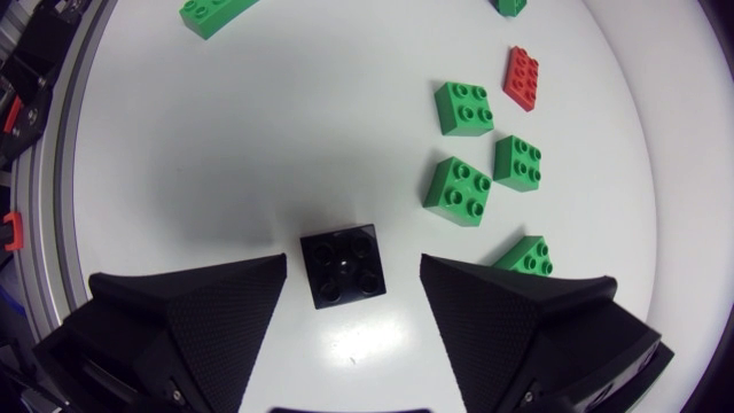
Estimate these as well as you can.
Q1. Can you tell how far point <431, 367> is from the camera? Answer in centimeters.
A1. 14.4 cm

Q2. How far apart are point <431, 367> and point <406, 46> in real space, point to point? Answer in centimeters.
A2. 22.8 cm

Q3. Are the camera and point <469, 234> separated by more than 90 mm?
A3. yes

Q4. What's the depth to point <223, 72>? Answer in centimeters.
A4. 14.0 cm

